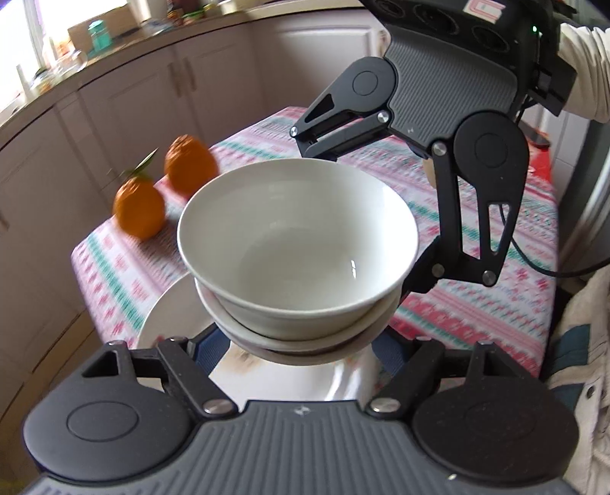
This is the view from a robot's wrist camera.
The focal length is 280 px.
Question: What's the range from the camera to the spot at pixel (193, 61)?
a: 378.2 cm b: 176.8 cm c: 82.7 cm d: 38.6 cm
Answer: c

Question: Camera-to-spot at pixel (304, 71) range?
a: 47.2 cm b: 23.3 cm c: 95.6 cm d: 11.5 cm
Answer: c

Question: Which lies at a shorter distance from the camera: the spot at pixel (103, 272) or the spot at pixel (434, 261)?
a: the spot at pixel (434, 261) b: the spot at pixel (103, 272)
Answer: a

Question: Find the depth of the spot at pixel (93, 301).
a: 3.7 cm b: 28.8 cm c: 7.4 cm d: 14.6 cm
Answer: b

